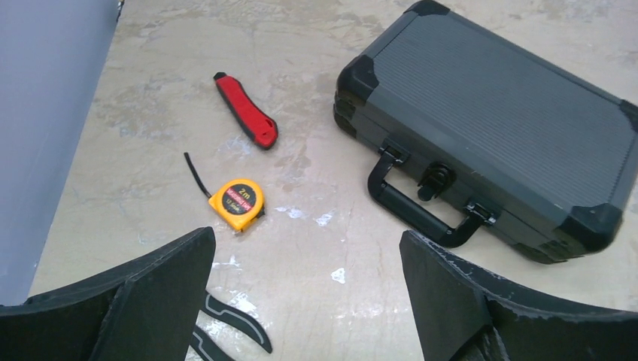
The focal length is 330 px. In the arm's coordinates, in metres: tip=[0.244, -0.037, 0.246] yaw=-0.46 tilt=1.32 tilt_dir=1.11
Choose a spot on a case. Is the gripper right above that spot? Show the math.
Case: pixel (496, 113)
Spot straight below the gripper: (306, 304)
Offset right in the image ≈ 0.208 m
Offset up in the image ≈ 0.195 m
Image right, in the arm's axes = (cos(yaw), sin(yaw)) = (cos(-0.46), sin(-0.46)) = (0.896, -0.444)
Image up, in the arm's axes = (-sin(yaw), cos(yaw)) = (0.444, 0.896)
Move = offset right × image right + offset up × image up = 0.208 × (0.896, -0.444) + 0.195 × (0.444, 0.896) = (0.273, 0.082) m
Target = tip + move = (0.244, -0.037) + (0.273, 0.082) = (0.517, 0.045) m
Distance to move = √(0.273² + 0.082²) = 0.285 m
Lined up (within 0.02 m)? 0.285 ≥ 0.02, so no
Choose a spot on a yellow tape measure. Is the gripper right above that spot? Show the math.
Yellow tape measure: pixel (237, 203)
Spot straight below the gripper: (306, 304)
Offset right in the image ≈ -0.086 m
Offset up in the image ≈ 0.109 m
Image right, in the arm's axes = (cos(yaw), sin(yaw)) = (cos(-0.46), sin(-0.46)) = (0.896, -0.444)
Image up, in the arm's axes = (-sin(yaw), cos(yaw)) = (0.444, 0.896)
Move = offset right × image right + offset up × image up = -0.086 × (0.896, -0.444) + 0.109 × (0.444, 0.896) = (-0.029, 0.136) m
Target = tip + move = (0.244, -0.037) + (-0.029, 0.136) = (0.215, 0.099) m
Distance to move = √((-0.029)² + 0.136²) = 0.139 m
Lined up (within 0.02 m)? 0.139 ≥ 0.02, so no
